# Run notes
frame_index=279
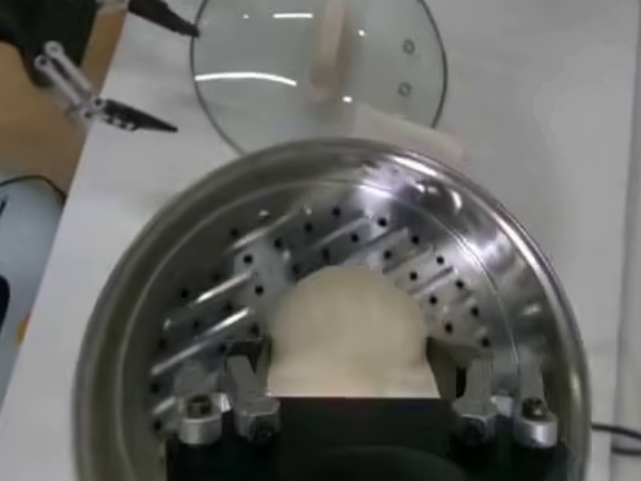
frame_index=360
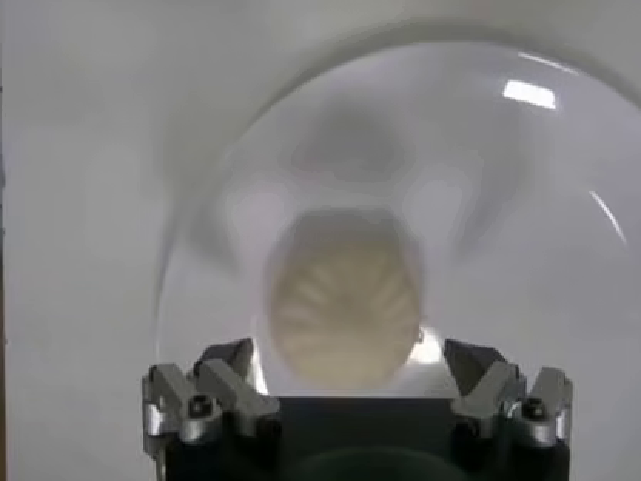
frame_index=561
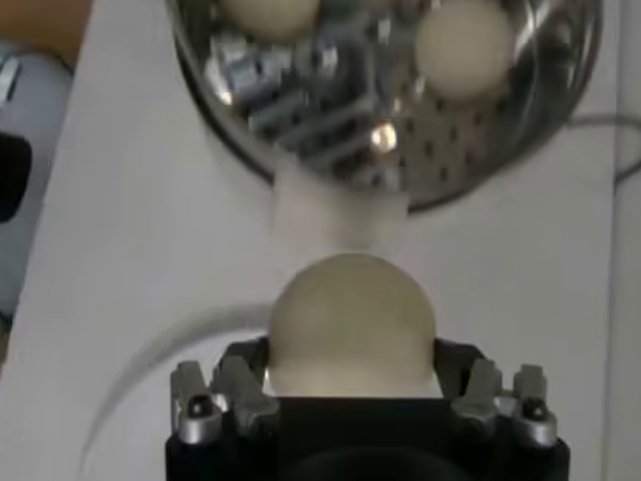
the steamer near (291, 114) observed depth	0.375 meters
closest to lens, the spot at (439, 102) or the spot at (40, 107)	The spot at (439, 102)
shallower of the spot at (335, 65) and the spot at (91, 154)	The spot at (335, 65)
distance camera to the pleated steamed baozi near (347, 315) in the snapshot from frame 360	0.268 meters
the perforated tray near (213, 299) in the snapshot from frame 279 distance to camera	0.345 meters
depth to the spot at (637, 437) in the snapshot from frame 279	0.499 meters
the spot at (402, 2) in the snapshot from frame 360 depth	0.285 meters
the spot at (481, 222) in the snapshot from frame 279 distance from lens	0.332 meters
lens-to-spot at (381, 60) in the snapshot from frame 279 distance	0.572 meters
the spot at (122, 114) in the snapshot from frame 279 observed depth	0.414 meters
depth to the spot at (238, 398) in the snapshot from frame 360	0.154 meters
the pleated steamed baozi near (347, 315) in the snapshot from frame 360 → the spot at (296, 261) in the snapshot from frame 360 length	0.039 meters
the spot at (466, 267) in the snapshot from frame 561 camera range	0.527 meters
